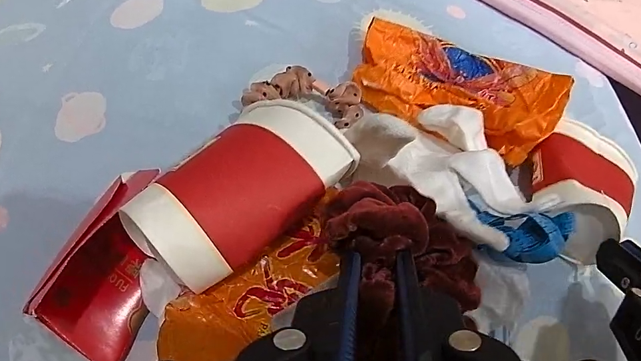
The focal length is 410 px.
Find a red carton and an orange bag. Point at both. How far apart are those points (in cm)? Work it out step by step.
Red carton: pixel (89, 300), depth ≈ 14.4 cm
Orange bag: pixel (407, 71), depth ≈ 25.8 cm
Offset across the image ≈ 19.2 cm
Depth offset = 25.8 − 14.4 = 11.4 cm
Total distance = √(offset across the image² + depth offset²) = √(19.2² + 11.4²) = 22.3 cm
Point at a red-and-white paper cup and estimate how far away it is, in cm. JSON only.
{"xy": [208, 216], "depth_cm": 13.8}
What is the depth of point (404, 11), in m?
0.334
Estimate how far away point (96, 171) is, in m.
0.191
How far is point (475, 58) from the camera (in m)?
0.293
